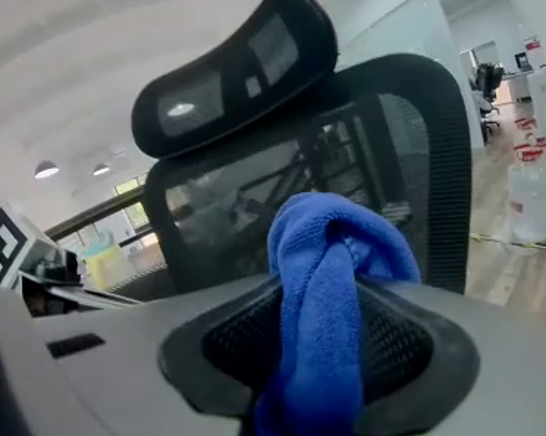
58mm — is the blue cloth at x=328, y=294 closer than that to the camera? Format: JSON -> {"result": false}
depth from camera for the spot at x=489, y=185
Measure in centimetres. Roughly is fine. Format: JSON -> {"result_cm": 139}
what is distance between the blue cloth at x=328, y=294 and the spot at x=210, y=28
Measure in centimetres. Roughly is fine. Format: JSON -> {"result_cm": 507}
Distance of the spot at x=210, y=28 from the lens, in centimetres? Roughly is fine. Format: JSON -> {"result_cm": 337}
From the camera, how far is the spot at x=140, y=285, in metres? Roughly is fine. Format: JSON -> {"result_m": 0.51}
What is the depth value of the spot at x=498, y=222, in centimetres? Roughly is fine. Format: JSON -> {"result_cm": 104}
